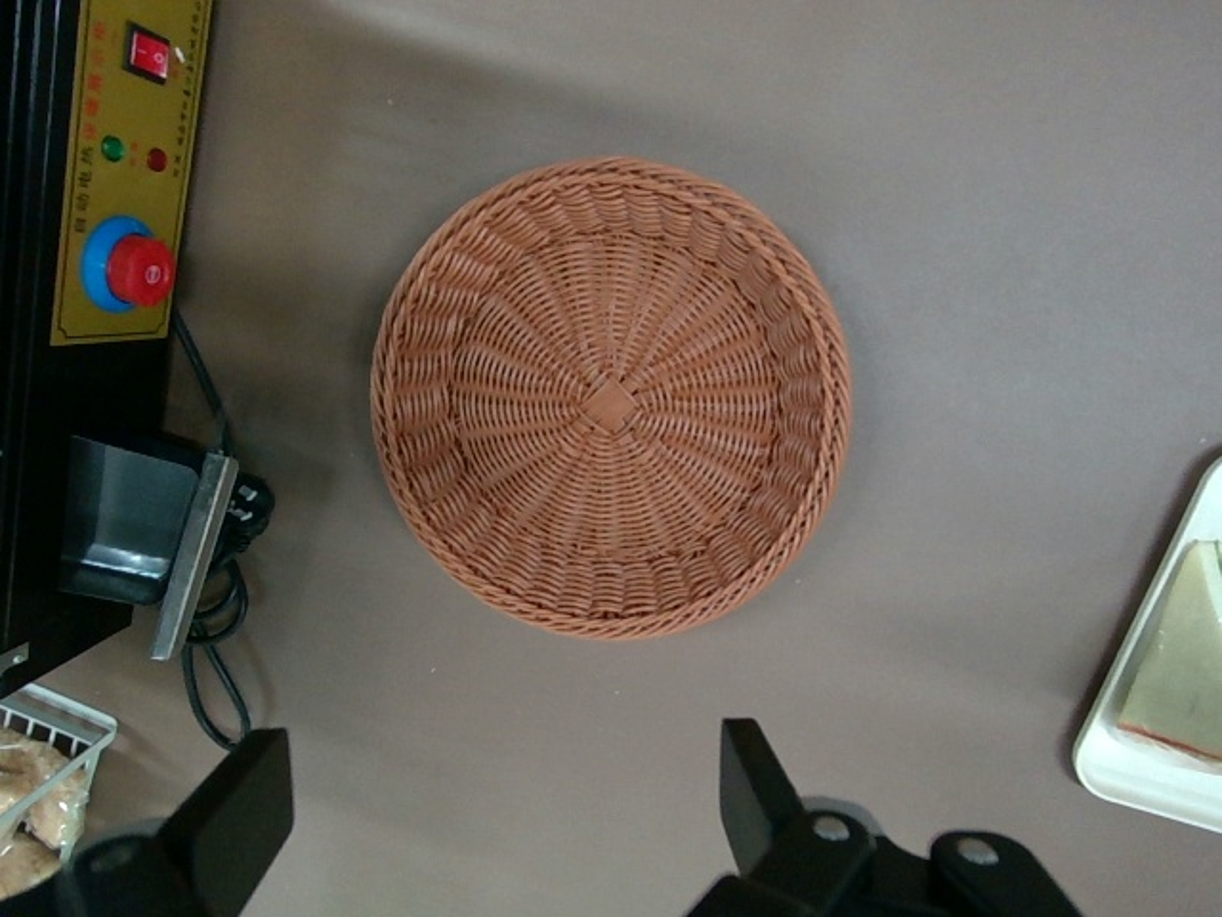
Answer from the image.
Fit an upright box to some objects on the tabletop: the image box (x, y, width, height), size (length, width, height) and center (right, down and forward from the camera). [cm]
- round brown wicker basket: [372, 159, 478, 481]; [28.3, 28.2, 6.0]; [-0.2, -3.2, 47.5] cm

